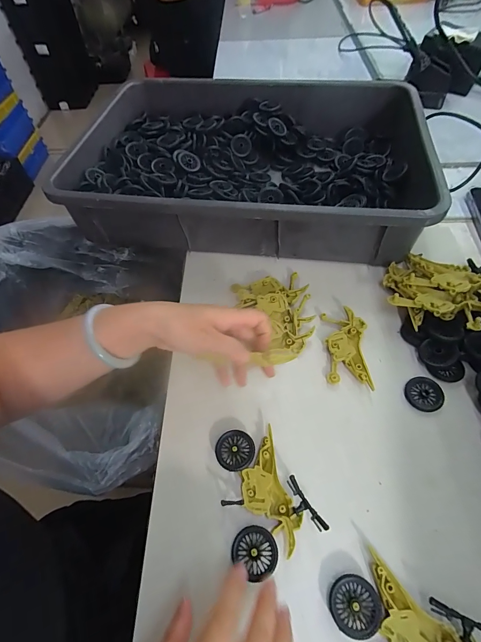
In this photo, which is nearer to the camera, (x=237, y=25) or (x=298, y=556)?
(x=298, y=556)

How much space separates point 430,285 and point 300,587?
0.332 m

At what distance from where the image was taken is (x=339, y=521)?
29.2 centimetres

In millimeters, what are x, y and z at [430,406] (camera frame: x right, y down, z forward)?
(198, 89, 338)

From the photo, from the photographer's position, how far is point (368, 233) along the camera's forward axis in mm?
393

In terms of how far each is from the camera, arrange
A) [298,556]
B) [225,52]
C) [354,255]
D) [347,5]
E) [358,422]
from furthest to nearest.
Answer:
[347,5] > [225,52] > [354,255] > [358,422] > [298,556]

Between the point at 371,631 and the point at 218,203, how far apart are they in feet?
1.373

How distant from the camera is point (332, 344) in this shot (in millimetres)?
377

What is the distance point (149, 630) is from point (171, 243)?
1.382 ft

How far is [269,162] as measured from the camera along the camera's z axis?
22.62 inches

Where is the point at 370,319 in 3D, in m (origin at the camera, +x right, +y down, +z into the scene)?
(0.164, -0.002, 0.410)

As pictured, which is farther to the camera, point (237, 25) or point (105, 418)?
point (237, 25)

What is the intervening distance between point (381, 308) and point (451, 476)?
0.197 metres

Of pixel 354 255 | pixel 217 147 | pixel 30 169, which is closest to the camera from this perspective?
pixel 354 255

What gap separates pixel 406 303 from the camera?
375mm

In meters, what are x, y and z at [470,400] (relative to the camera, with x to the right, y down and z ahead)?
(0.241, 0.084, 0.342)

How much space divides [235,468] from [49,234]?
24.37 inches

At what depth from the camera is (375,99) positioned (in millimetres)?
551

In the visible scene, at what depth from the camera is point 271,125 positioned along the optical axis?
0.556m

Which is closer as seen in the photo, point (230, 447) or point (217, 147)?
point (230, 447)

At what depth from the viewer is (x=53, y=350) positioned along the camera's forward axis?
303mm

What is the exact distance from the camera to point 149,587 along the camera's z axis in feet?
0.865

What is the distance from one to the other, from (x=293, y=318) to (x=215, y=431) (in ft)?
0.527
